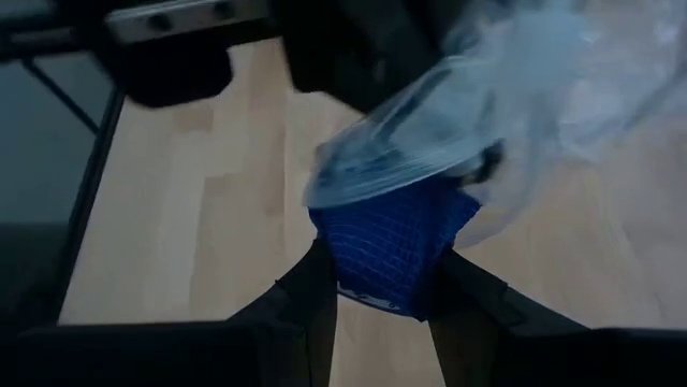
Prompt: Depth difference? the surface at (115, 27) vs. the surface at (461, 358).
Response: Just about 31 millimetres.

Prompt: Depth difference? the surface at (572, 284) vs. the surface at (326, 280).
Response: Just about 209 millimetres.

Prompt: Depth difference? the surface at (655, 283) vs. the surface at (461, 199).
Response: Just about 190 millimetres.

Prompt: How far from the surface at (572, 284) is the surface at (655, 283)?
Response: ~65 millimetres

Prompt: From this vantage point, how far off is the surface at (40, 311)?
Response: Roughly 308 millimetres from the viewpoint.

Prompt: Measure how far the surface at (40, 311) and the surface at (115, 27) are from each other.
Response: Around 326 millimetres, point to point.

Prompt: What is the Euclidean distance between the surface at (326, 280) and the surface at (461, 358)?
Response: I'd say 34 millimetres.

